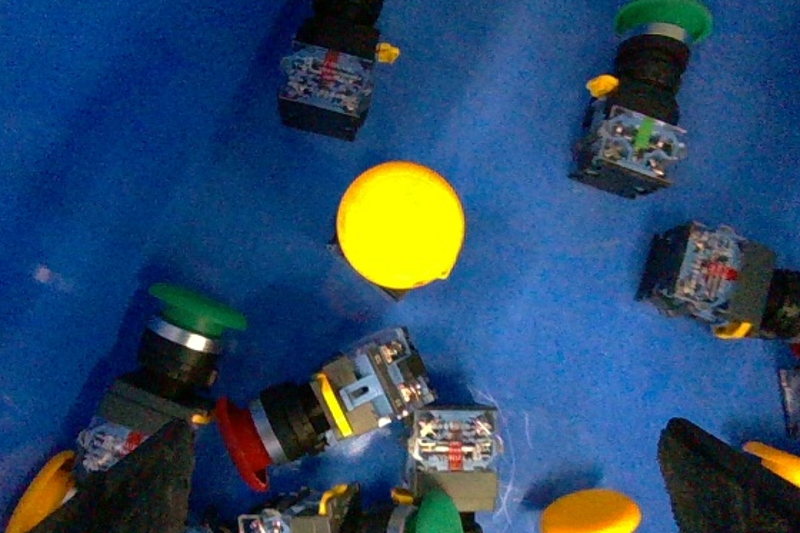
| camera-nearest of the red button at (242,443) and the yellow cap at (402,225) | The yellow cap |
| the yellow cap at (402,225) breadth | 1.4 inches |
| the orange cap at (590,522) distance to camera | 8.1 inches |
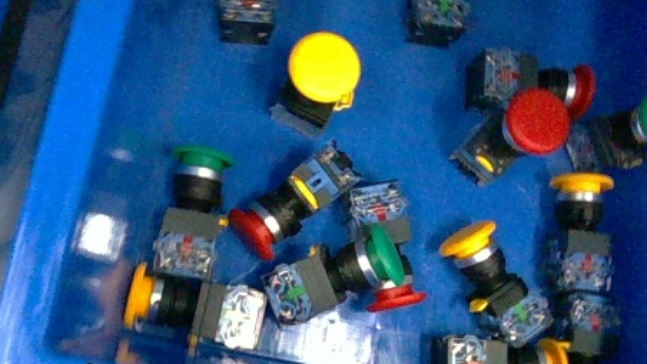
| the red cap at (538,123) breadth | 1.5 inches |
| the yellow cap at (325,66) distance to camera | 12.2 inches |
